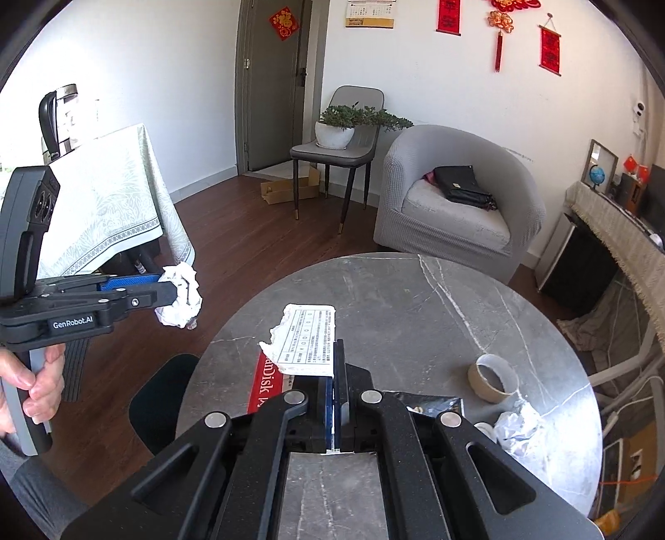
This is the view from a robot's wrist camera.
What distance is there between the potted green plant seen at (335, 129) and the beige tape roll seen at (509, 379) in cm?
133.4 centimetres
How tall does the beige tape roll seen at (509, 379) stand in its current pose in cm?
2.2 centimetres
